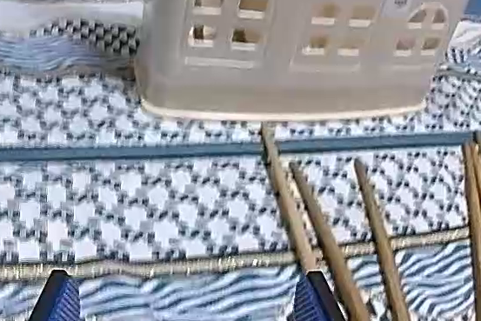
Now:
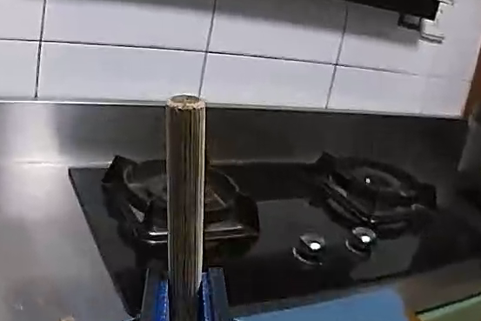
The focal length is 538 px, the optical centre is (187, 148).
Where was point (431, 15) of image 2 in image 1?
out of view
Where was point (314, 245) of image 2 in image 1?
out of view
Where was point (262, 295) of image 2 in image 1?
out of view
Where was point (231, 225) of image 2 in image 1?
out of view
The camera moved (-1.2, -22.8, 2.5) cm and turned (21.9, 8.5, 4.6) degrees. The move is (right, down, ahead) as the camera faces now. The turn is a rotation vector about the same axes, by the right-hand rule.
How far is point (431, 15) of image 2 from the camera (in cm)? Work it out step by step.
Match in image 1: out of view, so can't triangulate
Depth by eye ≈ 113.4 cm
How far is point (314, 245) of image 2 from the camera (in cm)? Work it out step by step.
Match in image 1: out of view, so can't triangulate
Depth by eye ≈ 80.0 cm
